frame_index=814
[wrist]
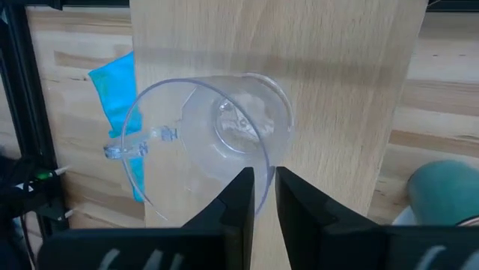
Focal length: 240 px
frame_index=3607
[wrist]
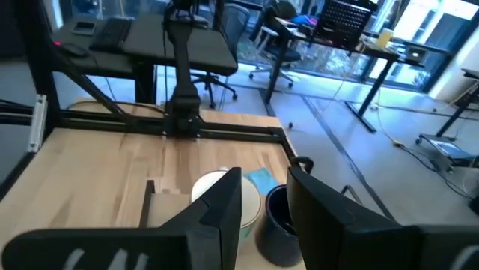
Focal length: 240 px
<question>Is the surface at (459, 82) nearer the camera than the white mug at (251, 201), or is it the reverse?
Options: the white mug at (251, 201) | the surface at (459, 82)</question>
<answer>the white mug at (251, 201)</answer>
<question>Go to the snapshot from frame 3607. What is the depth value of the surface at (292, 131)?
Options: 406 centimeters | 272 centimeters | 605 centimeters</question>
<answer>272 centimeters</answer>
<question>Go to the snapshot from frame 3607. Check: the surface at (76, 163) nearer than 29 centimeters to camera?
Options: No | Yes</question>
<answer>No</answer>
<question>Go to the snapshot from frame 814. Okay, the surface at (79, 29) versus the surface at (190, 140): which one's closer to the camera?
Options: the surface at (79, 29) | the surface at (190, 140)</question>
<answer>the surface at (190, 140)</answer>
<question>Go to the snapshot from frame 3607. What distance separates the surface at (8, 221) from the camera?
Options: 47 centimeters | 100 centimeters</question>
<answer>47 centimeters</answer>
